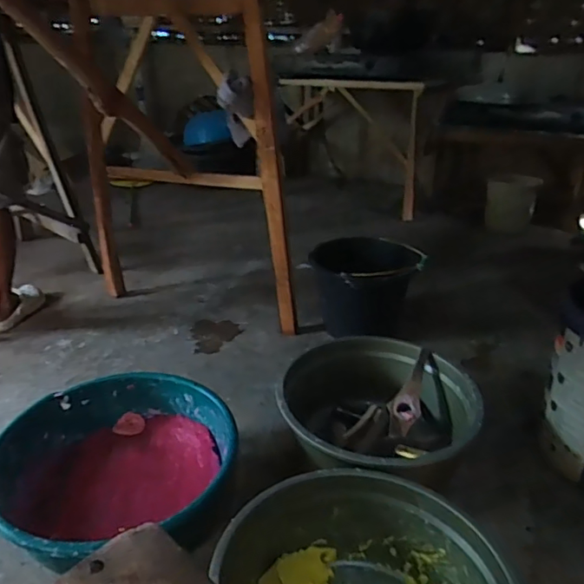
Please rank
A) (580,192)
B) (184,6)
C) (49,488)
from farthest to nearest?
(580,192)
(184,6)
(49,488)

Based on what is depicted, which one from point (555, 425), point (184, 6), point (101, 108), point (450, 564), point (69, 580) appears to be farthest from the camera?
point (184, 6)

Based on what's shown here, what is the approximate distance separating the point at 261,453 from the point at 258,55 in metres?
0.927

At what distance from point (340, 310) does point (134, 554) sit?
3.401 feet

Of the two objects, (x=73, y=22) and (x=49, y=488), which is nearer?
(x=49, y=488)

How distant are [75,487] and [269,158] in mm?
892

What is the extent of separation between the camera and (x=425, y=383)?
1220mm

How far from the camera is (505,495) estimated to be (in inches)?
42.77

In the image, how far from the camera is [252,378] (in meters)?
1.395

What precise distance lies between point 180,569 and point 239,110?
1.115 metres

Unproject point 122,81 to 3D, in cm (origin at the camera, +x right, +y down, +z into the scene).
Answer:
(-48.1, -59.9, 148.6)

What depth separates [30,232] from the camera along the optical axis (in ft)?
7.336

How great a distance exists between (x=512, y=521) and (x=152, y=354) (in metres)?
0.993

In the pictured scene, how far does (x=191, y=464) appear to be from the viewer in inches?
40.45

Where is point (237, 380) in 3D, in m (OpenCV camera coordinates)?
(-0.146, 0.235, 1.399)

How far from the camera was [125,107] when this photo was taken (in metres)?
1.298

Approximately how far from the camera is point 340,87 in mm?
2625

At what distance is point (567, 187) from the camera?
2212mm

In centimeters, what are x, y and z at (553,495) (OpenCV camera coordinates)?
(50.7, 39.6, 103.0)

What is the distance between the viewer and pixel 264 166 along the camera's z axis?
140.3 centimetres

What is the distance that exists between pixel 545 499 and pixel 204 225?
1.645 metres

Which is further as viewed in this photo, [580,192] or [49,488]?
[580,192]

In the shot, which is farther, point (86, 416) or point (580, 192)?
point (580, 192)
